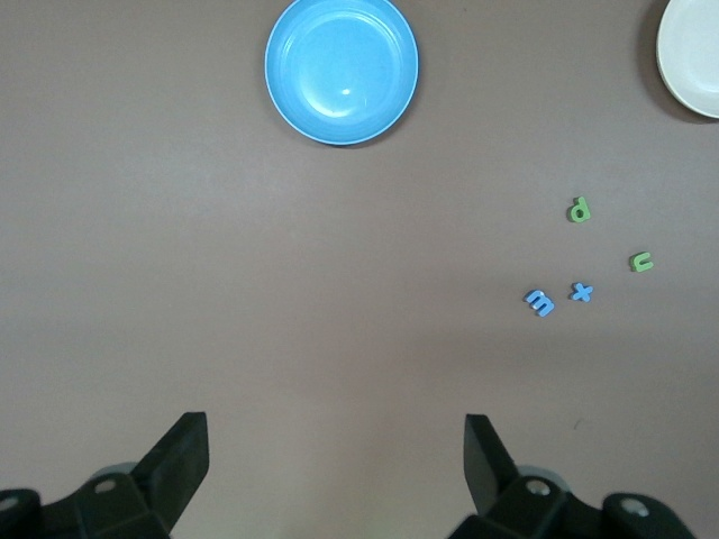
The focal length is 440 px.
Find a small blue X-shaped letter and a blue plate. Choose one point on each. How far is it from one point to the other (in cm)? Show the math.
Small blue X-shaped letter: pixel (582, 292), depth ≈ 60.9 cm
Blue plate: pixel (340, 56), depth ≈ 57.8 cm
Offset across the image ≈ 46.3 cm
Depth offset = 60.9 - 57.8 = 3.1 cm
Total distance = √(offset across the image² + depth offset²) = √(46.3² + 3.1²) = 46.4 cm
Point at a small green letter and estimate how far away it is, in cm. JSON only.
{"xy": [578, 213], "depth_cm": 60.1}
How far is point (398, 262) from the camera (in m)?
0.614
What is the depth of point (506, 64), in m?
0.579
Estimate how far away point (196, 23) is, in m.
0.581
